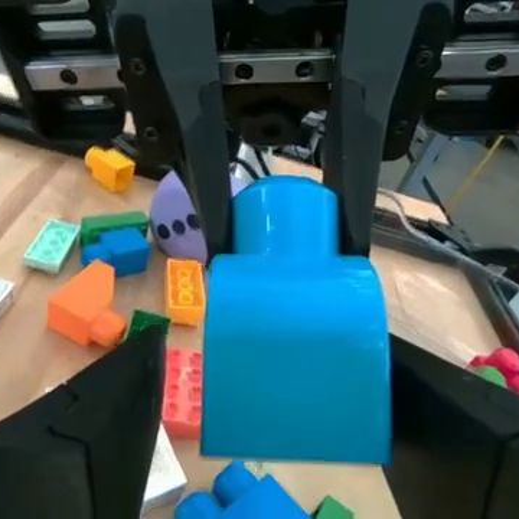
how much distance between gripper fingers and the orange brick @ 84,303
Give it in inches.

10.6

